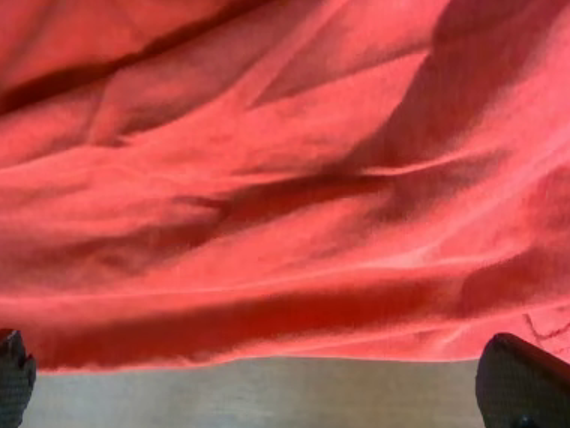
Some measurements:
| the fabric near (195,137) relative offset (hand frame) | left 0.021 m, up 0.014 m, forward 0.089 m |
